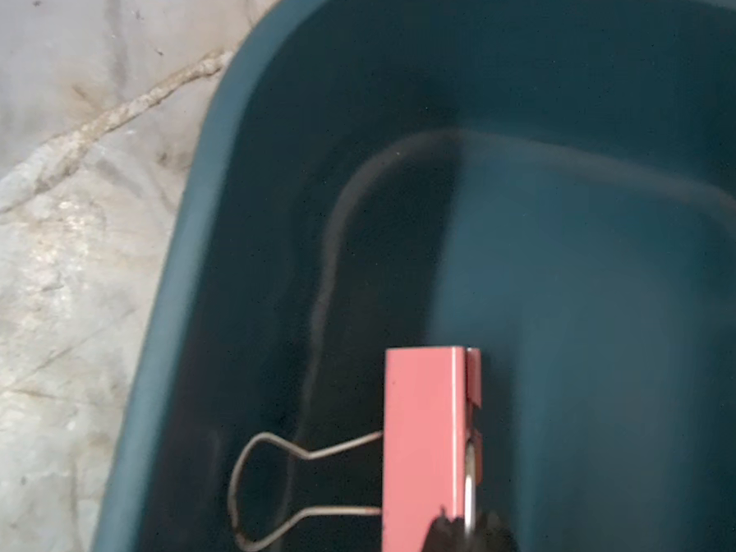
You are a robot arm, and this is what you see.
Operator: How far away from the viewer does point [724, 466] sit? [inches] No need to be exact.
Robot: 6 in
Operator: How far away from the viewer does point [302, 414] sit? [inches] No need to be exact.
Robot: 6 in
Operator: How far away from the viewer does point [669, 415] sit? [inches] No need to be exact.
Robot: 6 in
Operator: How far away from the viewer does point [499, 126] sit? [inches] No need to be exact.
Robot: 6 in
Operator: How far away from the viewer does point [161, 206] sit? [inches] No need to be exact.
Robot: 6 in
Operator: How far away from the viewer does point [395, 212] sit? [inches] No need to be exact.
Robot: 6 in
